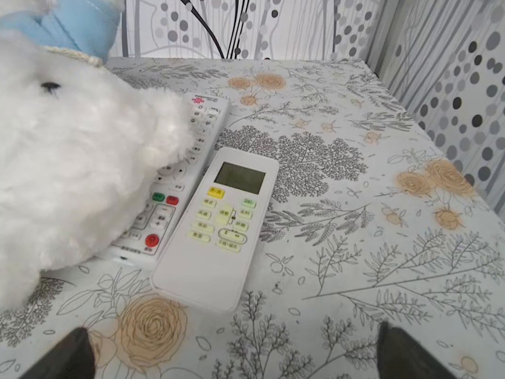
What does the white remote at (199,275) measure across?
Maybe 2 in.

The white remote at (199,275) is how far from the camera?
Estimated at 7 in.

